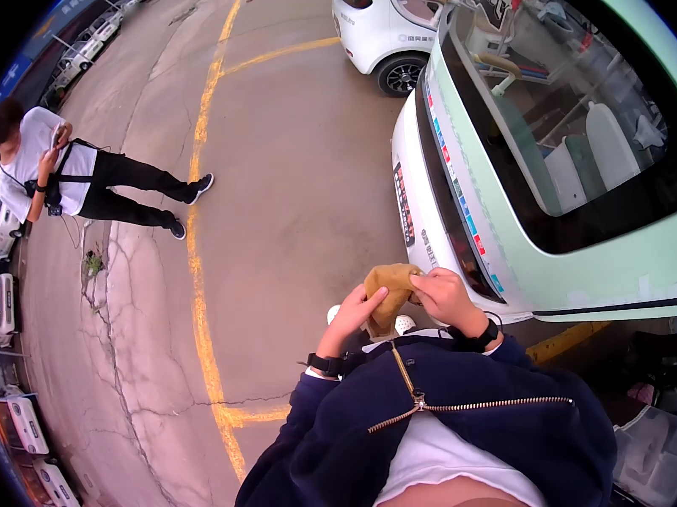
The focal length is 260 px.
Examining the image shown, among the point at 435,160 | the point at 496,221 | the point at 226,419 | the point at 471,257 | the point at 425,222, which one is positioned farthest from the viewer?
the point at 226,419

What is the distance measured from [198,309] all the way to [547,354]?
229.5cm

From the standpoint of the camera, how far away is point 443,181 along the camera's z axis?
639mm

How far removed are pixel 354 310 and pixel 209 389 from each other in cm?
149.7

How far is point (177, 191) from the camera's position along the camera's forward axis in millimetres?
1449

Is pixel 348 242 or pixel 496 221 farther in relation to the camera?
pixel 348 242

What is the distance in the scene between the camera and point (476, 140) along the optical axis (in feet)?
1.436

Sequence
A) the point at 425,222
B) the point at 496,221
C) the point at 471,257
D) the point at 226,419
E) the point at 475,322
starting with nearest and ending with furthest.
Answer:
the point at 475,322
the point at 496,221
the point at 471,257
the point at 425,222
the point at 226,419

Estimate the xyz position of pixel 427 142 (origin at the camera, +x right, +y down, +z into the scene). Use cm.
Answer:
(25.8, -33.4, 69.1)

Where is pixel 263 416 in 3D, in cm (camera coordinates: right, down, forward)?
(-46.5, 96.7, 129.3)

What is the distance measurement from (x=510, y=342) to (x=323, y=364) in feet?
1.080

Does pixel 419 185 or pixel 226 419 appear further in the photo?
pixel 226 419

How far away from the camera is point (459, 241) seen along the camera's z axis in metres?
0.627

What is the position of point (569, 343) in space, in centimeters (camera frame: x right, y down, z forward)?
(156.2, 58.4, 116.0)

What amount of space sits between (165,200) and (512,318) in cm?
229.7

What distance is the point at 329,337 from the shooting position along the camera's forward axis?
433mm

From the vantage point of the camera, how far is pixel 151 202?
1.668 meters

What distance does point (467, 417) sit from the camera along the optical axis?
149 mm

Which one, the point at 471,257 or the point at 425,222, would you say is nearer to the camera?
the point at 471,257

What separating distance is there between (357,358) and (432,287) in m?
0.198

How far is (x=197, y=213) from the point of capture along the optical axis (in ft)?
5.271

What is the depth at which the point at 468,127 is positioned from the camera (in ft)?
1.495

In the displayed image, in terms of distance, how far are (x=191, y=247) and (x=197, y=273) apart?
0.687 feet
